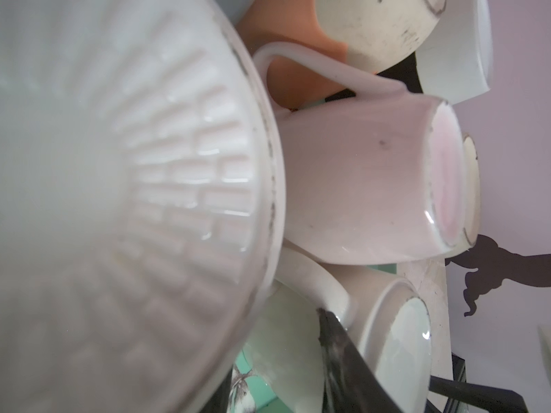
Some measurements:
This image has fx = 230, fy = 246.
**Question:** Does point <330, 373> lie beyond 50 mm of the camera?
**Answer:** Yes

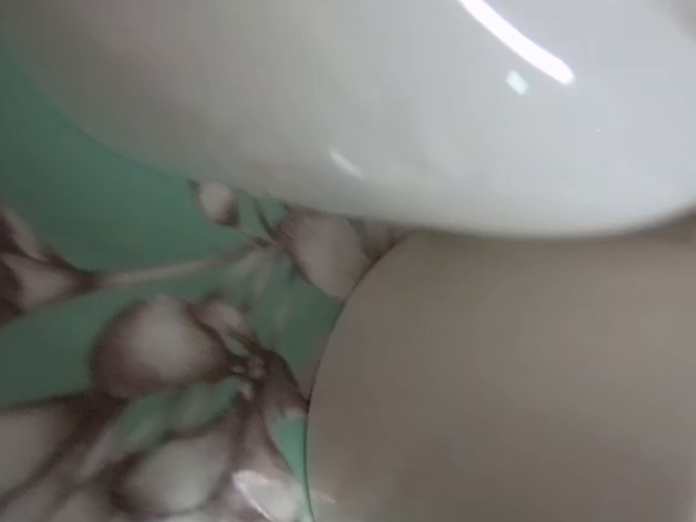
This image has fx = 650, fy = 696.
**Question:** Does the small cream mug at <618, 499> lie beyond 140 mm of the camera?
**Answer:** No

